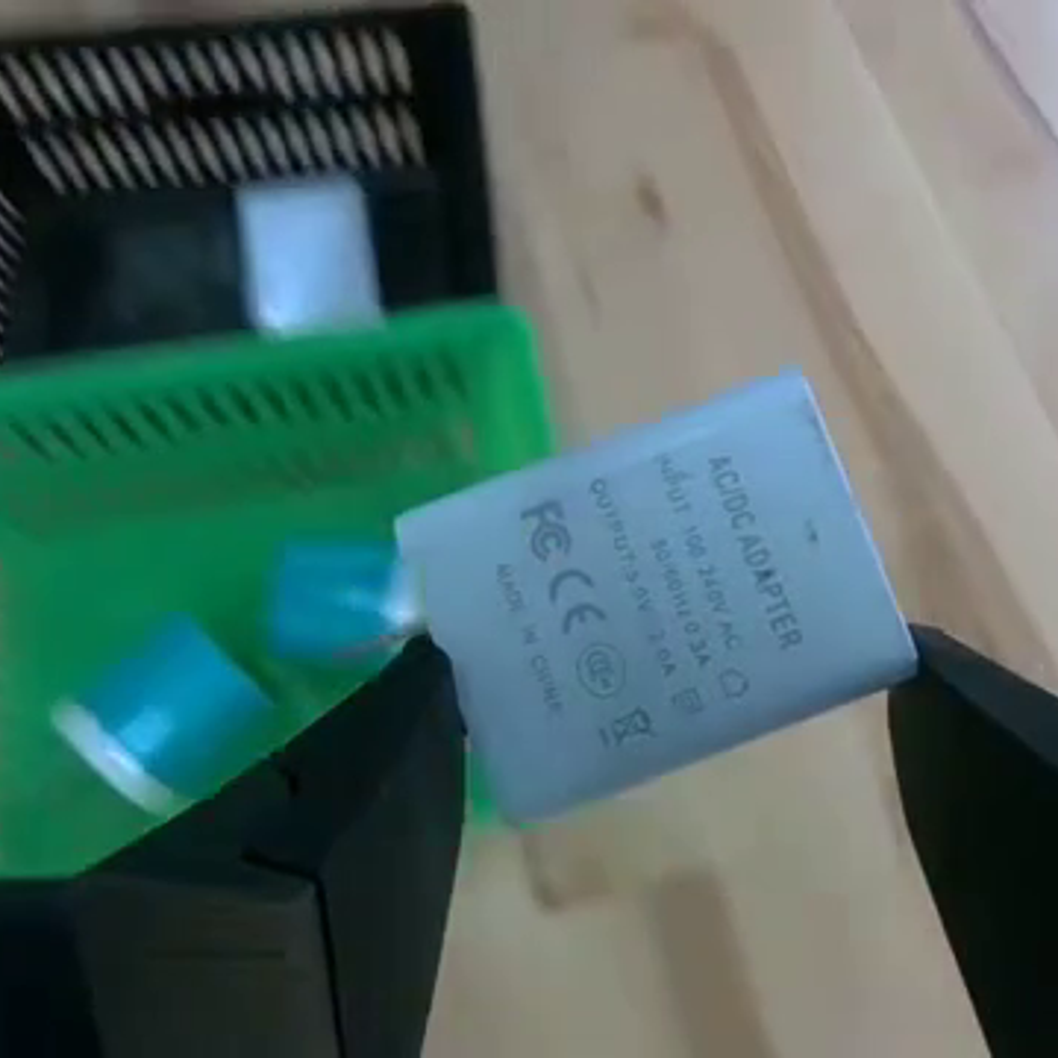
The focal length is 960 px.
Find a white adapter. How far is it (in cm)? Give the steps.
Pixel: (656, 598)
Endpoints: (597, 445), (714, 750)
Apparent span = sqrt((714 - 597)**2 + (750 - 445)**2) = 327 px
Actual span ~ 3.3 cm
Depth = focal length * actual span / apparent span = 960 * 3.3 / 327 = 9.7 cm
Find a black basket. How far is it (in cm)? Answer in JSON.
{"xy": [69, 151], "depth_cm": 28.4}
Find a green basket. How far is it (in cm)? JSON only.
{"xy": [63, 504], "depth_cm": 24.2}
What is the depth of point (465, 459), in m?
0.26
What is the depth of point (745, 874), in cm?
22.6
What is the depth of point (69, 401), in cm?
21.0
